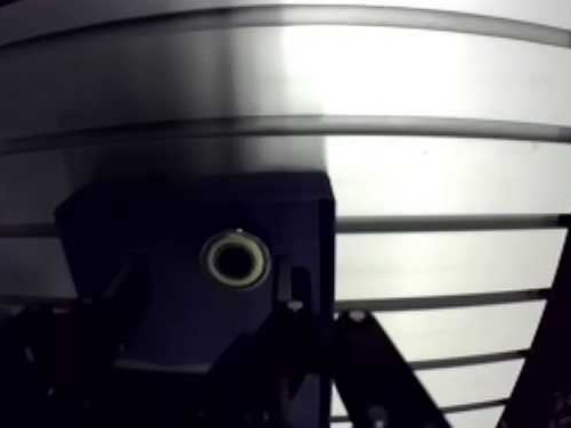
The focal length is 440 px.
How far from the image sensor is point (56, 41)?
0.585 ft

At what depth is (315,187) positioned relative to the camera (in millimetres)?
184

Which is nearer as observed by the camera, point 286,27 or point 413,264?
point 286,27

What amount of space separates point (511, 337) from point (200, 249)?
199 millimetres

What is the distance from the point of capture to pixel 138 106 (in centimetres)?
18.9

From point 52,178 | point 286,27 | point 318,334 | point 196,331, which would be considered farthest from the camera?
point 196,331

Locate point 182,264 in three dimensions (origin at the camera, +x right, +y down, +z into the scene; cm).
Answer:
(-5.2, 2.6, 21.7)

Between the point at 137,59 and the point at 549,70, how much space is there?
19.5 centimetres

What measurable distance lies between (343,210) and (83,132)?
5.29 inches

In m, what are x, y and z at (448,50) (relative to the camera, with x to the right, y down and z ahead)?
(0.073, -0.074, 0.176)

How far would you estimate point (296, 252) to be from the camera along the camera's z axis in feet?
0.697

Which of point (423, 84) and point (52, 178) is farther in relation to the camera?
point (52, 178)

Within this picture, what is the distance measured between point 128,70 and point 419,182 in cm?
14.6

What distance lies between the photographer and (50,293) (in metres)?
0.234

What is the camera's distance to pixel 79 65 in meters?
0.180

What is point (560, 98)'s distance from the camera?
7.16 inches

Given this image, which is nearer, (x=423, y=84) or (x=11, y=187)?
(x=423, y=84)

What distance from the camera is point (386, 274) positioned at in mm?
225

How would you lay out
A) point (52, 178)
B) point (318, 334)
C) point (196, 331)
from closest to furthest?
1. point (318, 334)
2. point (52, 178)
3. point (196, 331)

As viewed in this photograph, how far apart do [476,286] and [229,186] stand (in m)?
0.147

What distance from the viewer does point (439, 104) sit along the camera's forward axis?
0.612 ft

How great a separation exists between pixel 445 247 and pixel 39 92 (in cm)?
22.1

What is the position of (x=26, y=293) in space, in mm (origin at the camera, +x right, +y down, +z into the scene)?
(-163, 49, 237)
